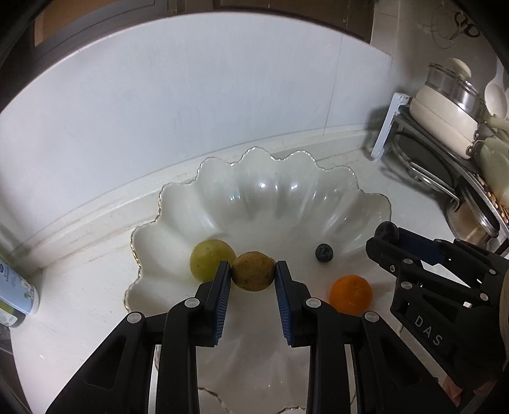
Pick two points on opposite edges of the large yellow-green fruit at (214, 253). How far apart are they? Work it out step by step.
Real size ~ 4.5 cm
Endpoints: (191, 272), (228, 244)
Apparent size = sqrt((228 - 191)**2 + (272 - 244)**2) = 46 px
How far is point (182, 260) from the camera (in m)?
0.194
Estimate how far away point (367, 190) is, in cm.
30.6
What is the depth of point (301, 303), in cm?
7.7
